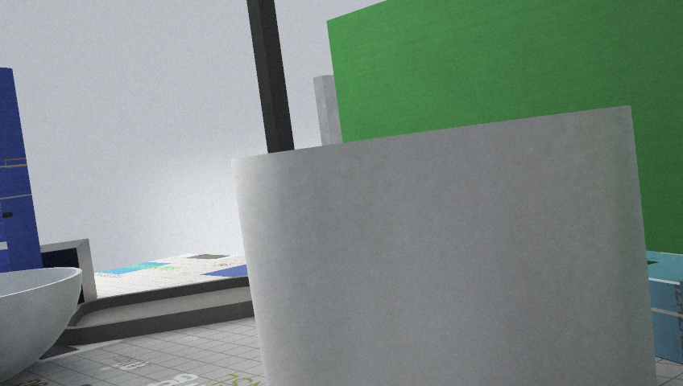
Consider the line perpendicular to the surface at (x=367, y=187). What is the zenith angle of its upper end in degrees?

90 degrees

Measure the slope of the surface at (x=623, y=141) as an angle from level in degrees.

90 degrees

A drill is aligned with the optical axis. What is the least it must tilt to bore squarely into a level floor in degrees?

87 degrees

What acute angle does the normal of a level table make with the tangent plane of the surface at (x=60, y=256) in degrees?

0 degrees

